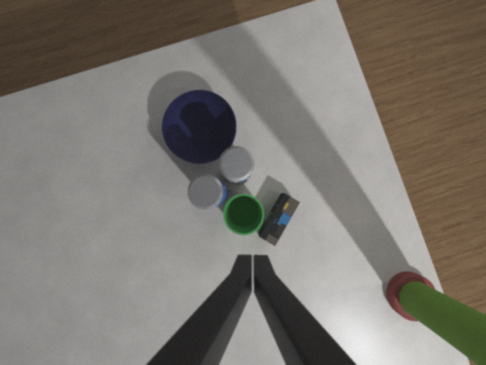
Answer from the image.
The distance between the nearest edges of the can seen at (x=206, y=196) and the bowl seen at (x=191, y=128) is 2.9 centimetres.
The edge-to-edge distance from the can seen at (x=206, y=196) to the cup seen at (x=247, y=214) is 0.7 centimetres.
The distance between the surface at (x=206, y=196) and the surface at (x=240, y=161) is 7.2 centimetres.
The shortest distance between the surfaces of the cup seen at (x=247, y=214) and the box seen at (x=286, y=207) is 1.3 centimetres.
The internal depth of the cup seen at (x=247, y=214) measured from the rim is 7.4 centimetres.
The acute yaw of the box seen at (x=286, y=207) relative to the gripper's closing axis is 60°.
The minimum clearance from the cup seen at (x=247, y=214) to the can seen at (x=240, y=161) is 1.9 centimetres.
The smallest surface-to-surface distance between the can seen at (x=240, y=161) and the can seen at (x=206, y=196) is 1.0 centimetres.
